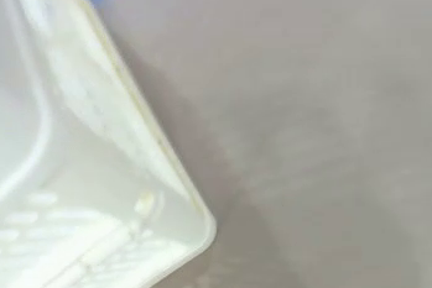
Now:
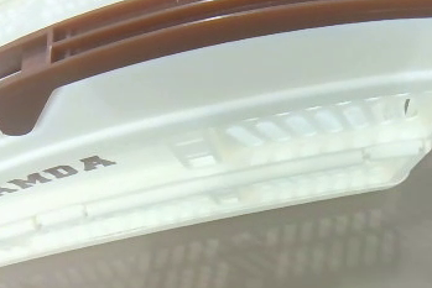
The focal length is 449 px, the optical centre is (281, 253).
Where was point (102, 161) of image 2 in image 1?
out of view
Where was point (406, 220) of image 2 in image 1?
[232, 274]
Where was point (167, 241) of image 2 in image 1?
out of view
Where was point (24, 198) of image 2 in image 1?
out of view
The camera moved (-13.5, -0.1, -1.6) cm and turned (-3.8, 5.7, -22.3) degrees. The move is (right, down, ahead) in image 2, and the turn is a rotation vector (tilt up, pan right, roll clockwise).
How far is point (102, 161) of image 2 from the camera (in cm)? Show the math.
In image 1: out of view, so can't triangulate
Estimated depth ≈ 16.1 cm
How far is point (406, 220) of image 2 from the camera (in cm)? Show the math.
In image 1: (232, 274)
Lens distortion: small
Without the rotation = (232, 274) rotated by (3.8, -5.7, 22.3) degrees = (189, 216)
Disparity in x = 189 − 406 = -217 px
Pixels from centre = 189 − 281 = -92 px
Depth = (focal length × move right − pixels from centre × move ahead) ÷ disparity = (449 × (-13.5) − (-92) × (-1.6)) ÷ (-217) = (-6061.5 − 147.2) ÷ (-217) = -6208.7 ÷ (-217) = 28.6 cm
